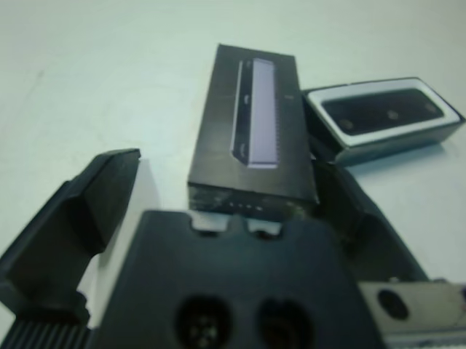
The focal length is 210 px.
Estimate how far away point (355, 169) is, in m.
0.126
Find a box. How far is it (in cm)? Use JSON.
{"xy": [251, 171], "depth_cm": 9.0}
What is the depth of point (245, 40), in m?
0.203
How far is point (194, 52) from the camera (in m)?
0.184
